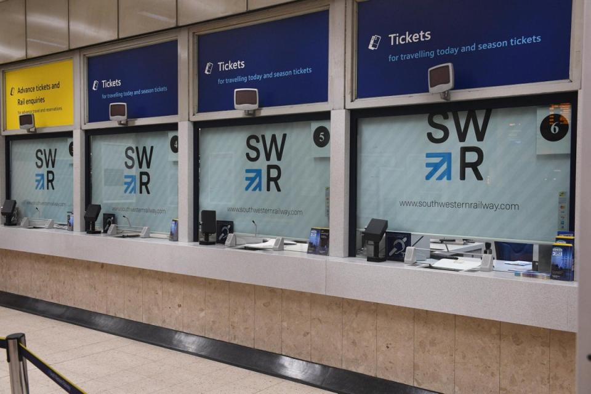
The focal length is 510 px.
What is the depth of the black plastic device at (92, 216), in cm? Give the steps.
Opposite edges: (93, 203), (89, 233)
Physical size ~ 35.6 cm
Size in pixels = sqrt((93 - 89)**2 + (233 - 203)**2) = 30 px
Distance from the camera = focal length * physical size / size in pixels = 510 * 35.6 / 30 = 605.2 cm
